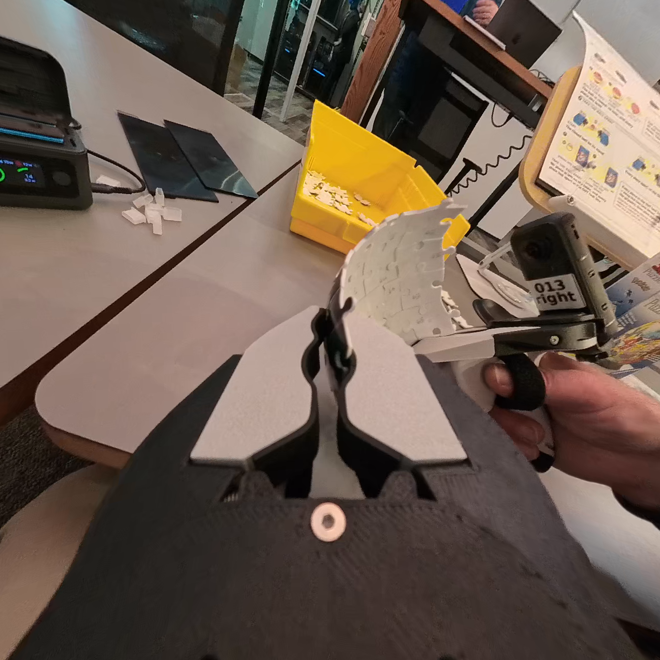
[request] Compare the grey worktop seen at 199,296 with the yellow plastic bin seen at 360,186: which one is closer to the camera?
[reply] the grey worktop
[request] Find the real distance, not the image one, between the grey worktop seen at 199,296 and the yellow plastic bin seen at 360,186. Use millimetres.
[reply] ~455 millimetres
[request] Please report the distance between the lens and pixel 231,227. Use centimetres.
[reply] ~29.8 centimetres
